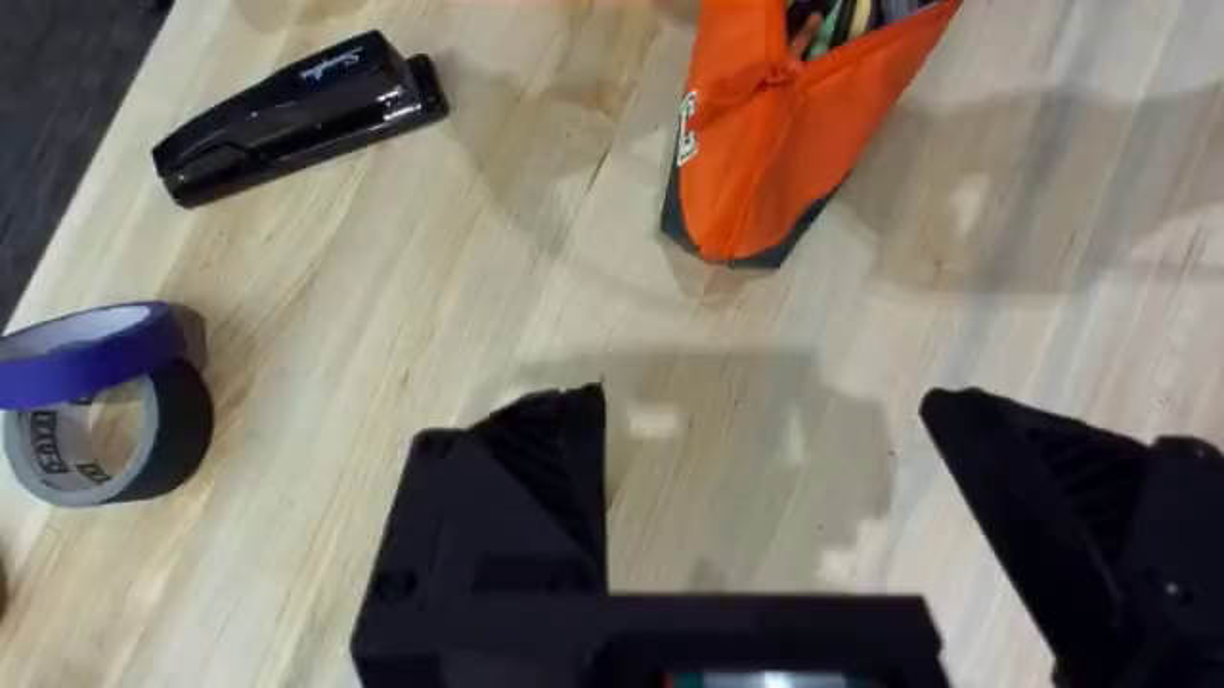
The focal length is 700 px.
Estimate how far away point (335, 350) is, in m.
0.432
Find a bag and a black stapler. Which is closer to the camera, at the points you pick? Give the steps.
Bag: at (785, 115), depth ~ 33.4 cm
Black stapler: at (354, 94), depth ~ 40.3 cm
Comparison: 33.4 < 40.3
Closer to the camera: bag
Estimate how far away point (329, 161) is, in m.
0.447
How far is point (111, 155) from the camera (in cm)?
46.1
